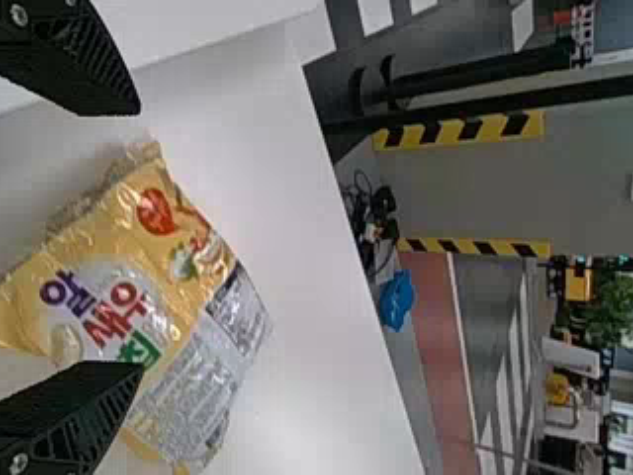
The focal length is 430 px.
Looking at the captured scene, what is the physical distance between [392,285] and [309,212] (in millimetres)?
1919

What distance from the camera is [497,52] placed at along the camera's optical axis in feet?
15.944

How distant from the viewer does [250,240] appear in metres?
0.443

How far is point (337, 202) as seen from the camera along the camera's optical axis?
23.10 inches

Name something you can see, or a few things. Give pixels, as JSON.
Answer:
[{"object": "yellow bag", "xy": [115, 287]}]

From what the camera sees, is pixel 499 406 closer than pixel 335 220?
No

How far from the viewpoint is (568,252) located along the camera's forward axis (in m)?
2.049

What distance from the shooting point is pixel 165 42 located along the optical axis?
12.16 inches

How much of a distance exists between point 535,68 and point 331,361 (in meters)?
1.706

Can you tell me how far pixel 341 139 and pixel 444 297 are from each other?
6.269 feet

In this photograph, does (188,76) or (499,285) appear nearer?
(188,76)

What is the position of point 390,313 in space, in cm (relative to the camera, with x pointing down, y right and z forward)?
(41.8, 40.3, 238.1)

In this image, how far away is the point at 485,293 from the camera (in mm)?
4658

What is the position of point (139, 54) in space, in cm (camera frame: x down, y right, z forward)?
(-12.7, -12.3, 29.2)

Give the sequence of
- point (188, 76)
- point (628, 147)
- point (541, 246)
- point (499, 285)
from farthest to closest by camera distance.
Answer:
point (499, 285) > point (541, 246) > point (628, 147) > point (188, 76)

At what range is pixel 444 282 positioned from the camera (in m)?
3.416

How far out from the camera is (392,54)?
8.093 feet

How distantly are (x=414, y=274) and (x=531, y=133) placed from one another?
123.9 cm
